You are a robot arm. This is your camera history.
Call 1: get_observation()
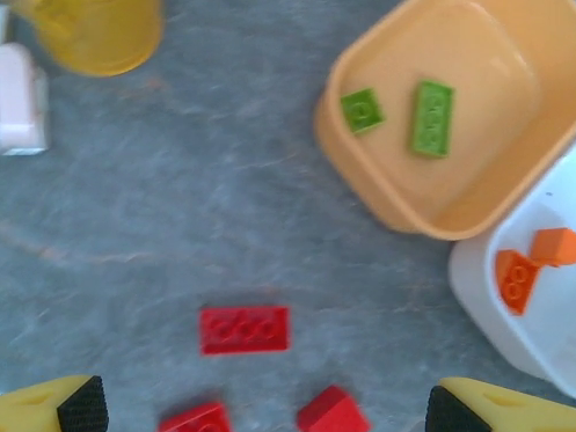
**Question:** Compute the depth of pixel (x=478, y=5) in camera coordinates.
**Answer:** Pixel (x=478, y=5) sits about 43.4 cm away.

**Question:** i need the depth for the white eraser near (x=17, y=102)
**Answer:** Somewhere near 28.4 cm.

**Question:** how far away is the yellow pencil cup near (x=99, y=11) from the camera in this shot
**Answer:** Around 25.1 cm.

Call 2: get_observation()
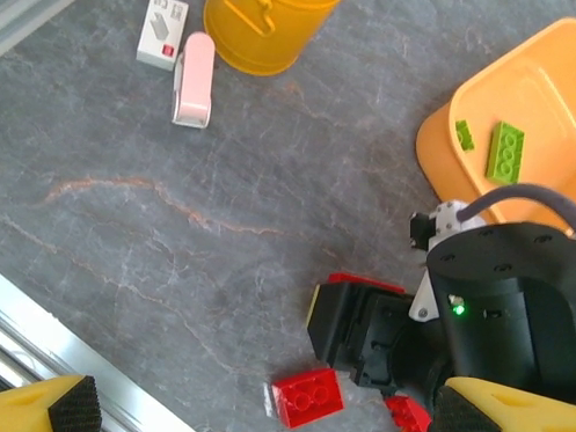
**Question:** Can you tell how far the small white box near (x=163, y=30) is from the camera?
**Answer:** Approximately 35.9 cm.

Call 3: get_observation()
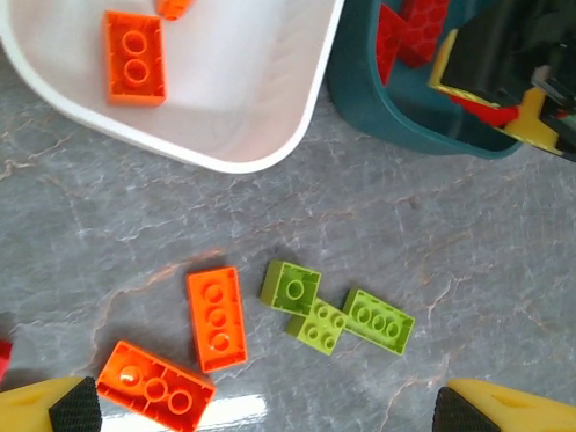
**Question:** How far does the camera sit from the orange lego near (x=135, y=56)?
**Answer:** Maybe 25.6 cm.

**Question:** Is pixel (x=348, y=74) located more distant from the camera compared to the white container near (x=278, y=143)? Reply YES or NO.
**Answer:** YES

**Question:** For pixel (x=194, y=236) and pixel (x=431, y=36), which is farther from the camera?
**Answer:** Probably pixel (x=431, y=36).

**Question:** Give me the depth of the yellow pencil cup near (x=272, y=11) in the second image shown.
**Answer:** Depth: 31.3 cm.

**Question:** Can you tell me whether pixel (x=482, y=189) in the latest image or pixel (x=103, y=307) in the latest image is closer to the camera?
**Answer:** Pixel (x=103, y=307) in the latest image, it seems.

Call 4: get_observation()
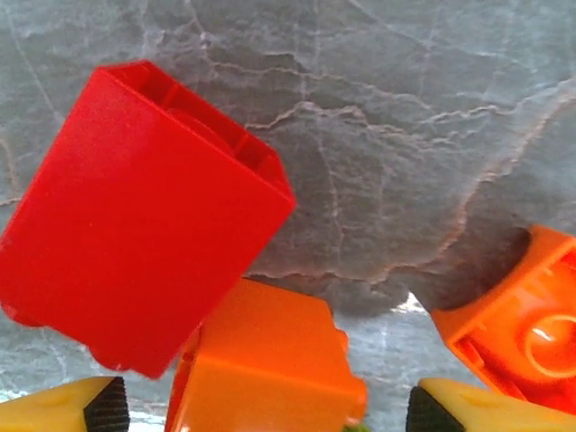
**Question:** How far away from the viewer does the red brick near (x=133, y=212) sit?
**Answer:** About 6.2 cm from the camera.

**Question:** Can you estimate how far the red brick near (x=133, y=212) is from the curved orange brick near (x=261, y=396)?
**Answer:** Straight line: 3.8 cm.

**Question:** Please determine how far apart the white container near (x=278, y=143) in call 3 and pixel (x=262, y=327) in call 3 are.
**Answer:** 13.3 cm

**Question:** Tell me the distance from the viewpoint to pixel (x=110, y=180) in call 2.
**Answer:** Approximately 33.7 cm.

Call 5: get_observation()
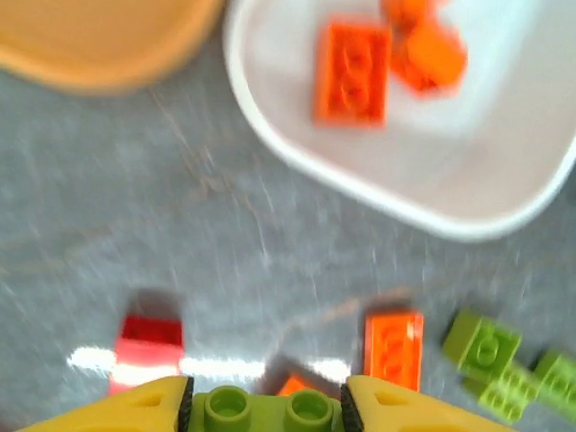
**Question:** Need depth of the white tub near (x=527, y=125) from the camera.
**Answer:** Depth: 23.7 cm.

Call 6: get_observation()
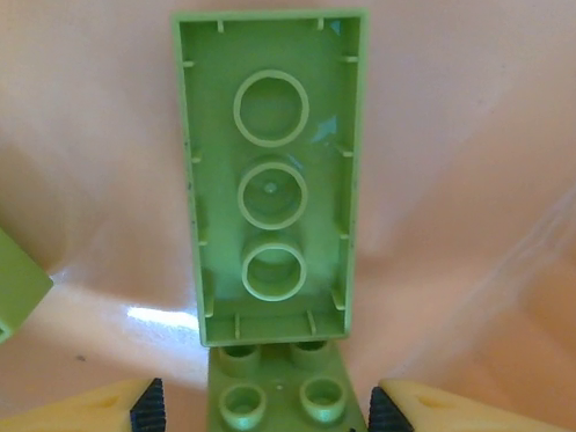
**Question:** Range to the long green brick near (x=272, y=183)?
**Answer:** 8.4 cm from the camera.

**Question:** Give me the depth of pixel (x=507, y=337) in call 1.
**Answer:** About 35.9 cm.

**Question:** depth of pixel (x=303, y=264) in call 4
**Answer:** I'd estimate 10.3 cm.

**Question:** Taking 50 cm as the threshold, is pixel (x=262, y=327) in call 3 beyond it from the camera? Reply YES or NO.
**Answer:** NO

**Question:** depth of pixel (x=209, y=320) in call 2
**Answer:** Looks like 34.5 cm.

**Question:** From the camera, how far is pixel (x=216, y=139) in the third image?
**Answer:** Its depth is about 30.1 cm.

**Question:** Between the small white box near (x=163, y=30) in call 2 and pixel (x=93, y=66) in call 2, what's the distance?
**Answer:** About 6.2 cm.

